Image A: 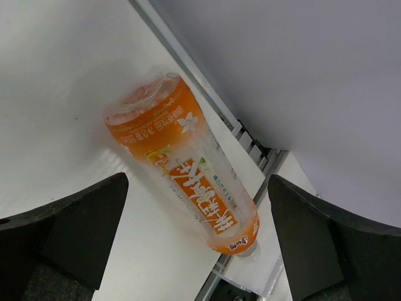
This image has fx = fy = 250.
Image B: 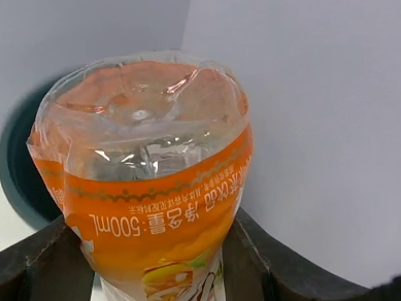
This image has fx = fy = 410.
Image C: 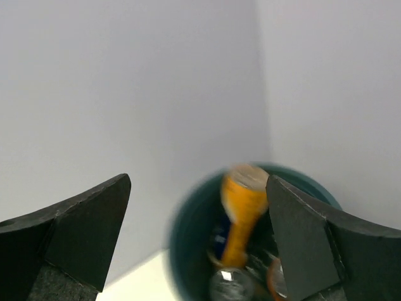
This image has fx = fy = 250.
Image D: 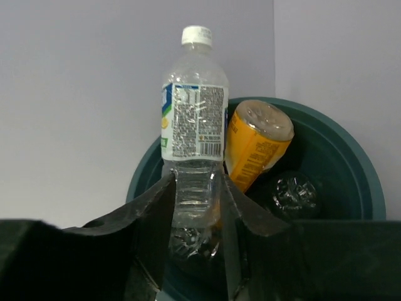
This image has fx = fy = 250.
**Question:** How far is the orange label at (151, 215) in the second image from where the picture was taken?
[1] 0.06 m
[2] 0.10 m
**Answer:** 2

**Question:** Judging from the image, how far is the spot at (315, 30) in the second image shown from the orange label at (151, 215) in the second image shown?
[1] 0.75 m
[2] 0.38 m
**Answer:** 2

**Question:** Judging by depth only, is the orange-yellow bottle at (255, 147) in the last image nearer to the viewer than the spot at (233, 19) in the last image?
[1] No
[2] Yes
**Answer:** 2

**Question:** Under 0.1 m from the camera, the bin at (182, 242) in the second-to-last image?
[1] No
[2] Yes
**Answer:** 1

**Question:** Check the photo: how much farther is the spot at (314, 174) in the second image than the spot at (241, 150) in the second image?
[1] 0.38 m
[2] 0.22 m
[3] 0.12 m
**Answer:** 1

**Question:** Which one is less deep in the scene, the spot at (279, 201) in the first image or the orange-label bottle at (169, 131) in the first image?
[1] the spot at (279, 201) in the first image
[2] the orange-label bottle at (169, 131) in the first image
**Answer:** 1

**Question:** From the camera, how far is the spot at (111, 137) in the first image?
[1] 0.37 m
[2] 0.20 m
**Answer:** 2

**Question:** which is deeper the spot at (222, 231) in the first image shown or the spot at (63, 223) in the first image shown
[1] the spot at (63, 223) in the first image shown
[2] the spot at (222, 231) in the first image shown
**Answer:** 2

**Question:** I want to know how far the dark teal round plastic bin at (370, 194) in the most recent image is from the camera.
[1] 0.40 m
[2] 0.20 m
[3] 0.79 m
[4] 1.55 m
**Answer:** 2

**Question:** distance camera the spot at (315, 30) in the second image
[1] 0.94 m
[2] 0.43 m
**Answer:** 2

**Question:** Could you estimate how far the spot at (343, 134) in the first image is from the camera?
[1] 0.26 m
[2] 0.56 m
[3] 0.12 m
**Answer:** 1

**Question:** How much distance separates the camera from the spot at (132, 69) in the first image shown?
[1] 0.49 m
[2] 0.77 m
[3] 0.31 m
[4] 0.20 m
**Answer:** 4

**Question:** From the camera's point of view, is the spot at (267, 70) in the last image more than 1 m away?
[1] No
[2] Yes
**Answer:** 1

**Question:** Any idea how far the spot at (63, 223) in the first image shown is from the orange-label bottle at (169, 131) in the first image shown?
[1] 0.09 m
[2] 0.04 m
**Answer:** 1

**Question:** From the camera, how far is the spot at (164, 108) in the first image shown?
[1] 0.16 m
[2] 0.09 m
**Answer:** 1

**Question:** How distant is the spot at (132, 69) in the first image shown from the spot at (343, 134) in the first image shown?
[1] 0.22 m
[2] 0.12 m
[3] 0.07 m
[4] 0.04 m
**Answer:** 1

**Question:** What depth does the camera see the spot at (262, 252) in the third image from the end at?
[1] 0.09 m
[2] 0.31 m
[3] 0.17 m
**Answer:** 1

